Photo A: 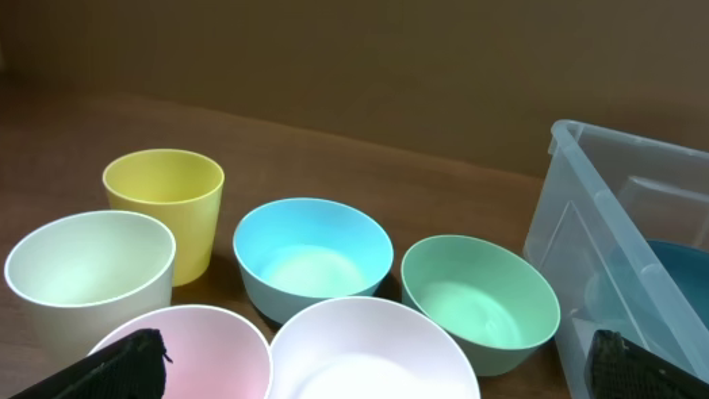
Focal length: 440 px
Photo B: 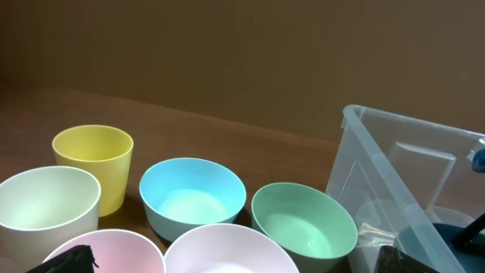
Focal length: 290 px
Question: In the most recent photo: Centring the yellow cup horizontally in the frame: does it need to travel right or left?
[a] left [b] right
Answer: b

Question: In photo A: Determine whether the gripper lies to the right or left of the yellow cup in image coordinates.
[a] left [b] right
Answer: b

